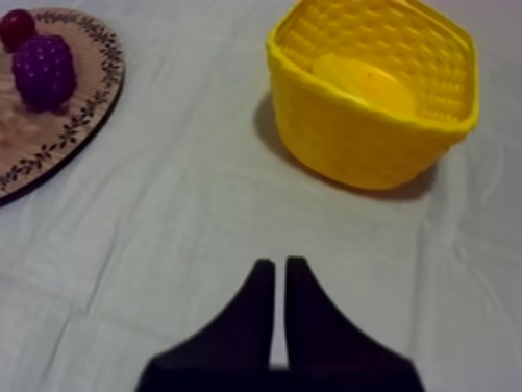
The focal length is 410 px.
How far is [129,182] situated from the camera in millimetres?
324

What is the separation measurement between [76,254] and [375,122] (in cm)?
23.7

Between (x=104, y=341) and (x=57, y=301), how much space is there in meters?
0.046

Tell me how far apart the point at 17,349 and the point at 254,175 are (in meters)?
0.236

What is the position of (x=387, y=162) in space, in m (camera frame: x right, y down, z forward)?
(0.098, -0.026, 0.304)

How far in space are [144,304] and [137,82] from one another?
0.232 metres

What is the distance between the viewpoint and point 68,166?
0.323m

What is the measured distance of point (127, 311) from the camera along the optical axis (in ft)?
0.865

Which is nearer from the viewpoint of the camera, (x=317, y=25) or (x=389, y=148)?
(x=389, y=148)

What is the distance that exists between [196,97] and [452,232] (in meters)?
0.276

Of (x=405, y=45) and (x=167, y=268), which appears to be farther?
(x=405, y=45)

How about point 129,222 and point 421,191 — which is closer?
point 129,222

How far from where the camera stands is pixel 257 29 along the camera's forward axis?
46.9 centimetres

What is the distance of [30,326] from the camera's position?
24.4 cm

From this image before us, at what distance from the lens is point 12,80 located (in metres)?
0.364

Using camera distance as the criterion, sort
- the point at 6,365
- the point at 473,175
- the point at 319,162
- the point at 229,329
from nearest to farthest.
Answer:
1. the point at 229,329
2. the point at 6,365
3. the point at 319,162
4. the point at 473,175

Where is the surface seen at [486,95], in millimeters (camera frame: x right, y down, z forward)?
(304, -139, 478)

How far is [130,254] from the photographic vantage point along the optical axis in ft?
0.946

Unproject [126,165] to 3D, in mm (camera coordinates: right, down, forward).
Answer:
(-115, -26, 332)

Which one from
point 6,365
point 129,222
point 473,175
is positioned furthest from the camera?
point 473,175

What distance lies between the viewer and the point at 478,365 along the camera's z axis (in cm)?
27.0

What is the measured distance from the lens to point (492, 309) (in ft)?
0.985

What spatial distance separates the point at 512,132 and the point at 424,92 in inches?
5.94
